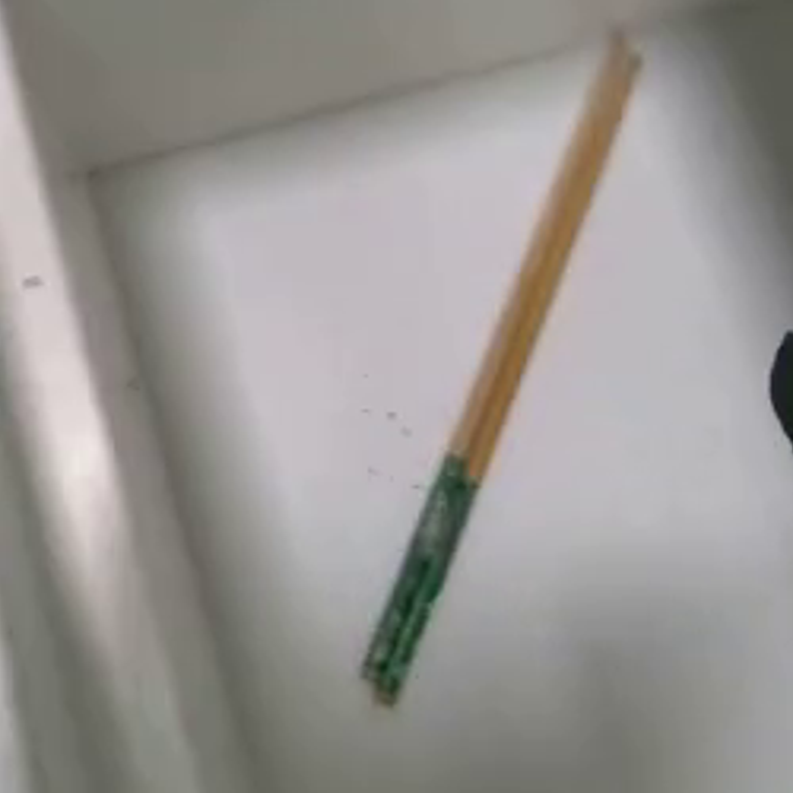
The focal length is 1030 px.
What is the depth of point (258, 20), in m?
0.296
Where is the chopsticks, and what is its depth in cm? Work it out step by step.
Location: (502, 372)
Endpoints: (374, 694), (631, 45)
Size in the image = sqrt((631 - 374)^2 + (694 - 45)^2) = 698 px
Real size ≈ 24.6 cm
Depth = focal length * real size / size in the image = 1030 * 24.6 / 698 = 36.3 cm
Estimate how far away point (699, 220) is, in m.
0.359
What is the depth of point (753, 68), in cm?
37.2
